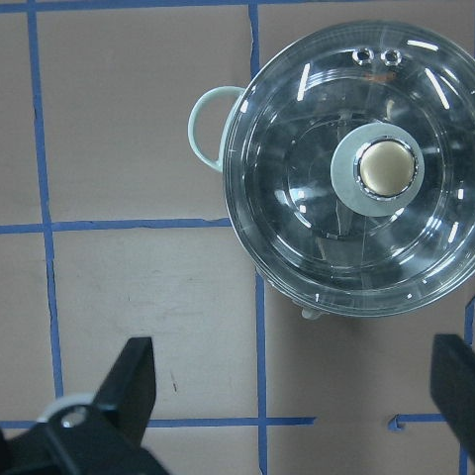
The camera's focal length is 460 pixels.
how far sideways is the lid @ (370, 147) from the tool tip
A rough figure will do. right by 6 cm
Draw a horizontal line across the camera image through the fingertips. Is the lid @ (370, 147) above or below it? above
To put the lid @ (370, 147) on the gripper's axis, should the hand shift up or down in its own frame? up
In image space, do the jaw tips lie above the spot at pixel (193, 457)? yes
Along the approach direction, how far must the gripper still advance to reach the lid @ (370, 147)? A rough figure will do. roughly 18 cm
